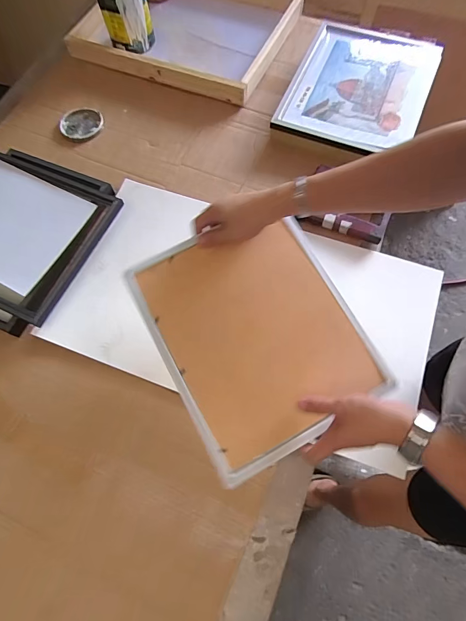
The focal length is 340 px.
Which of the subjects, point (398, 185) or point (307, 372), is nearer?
point (398, 185)

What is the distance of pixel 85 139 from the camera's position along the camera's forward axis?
2.443ft

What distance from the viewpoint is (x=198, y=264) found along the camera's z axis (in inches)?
19.92

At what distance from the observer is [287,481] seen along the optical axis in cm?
49.7

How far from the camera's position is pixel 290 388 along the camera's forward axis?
485 millimetres

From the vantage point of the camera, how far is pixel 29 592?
1.535ft

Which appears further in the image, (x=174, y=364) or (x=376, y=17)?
(x=376, y=17)

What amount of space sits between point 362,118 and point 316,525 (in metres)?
1.186

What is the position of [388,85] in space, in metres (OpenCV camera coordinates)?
(0.322, -0.468, 0.716)

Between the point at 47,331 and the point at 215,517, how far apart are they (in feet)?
1.290

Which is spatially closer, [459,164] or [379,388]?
[459,164]

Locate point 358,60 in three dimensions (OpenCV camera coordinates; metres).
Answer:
(0.276, -0.549, 0.758)

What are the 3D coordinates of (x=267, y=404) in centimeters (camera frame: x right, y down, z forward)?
(4.7, 13.1, 47.8)

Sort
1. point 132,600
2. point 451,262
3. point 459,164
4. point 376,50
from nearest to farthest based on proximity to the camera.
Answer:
point 459,164, point 132,600, point 376,50, point 451,262

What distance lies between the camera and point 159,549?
0.482 m

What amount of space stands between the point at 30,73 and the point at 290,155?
0.693 m

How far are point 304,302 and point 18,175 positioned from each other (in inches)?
23.22

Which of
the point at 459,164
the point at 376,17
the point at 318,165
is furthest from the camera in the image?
the point at 376,17

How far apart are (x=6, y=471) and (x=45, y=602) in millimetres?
187

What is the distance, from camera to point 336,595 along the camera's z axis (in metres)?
1.077

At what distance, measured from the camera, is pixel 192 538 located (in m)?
0.484

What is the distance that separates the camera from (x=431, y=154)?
37.3 centimetres

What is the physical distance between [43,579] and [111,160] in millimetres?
729
